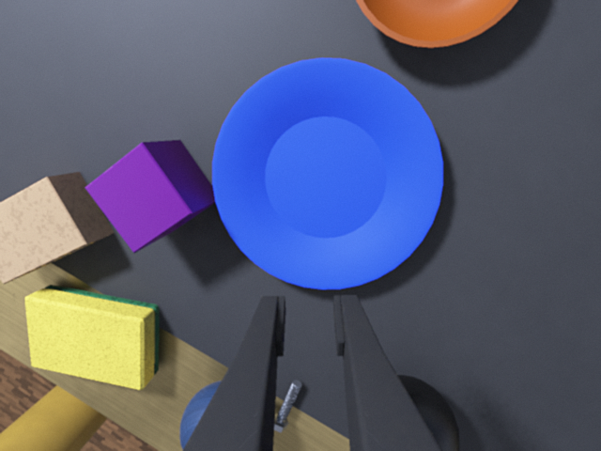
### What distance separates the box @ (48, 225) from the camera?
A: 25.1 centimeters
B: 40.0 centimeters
A: 25.1 centimeters

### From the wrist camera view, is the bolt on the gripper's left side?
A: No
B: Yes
B: Yes

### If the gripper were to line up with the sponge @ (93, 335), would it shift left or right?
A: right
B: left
B: left

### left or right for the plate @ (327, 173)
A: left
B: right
B: right

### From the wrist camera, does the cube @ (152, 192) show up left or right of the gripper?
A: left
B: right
A: left

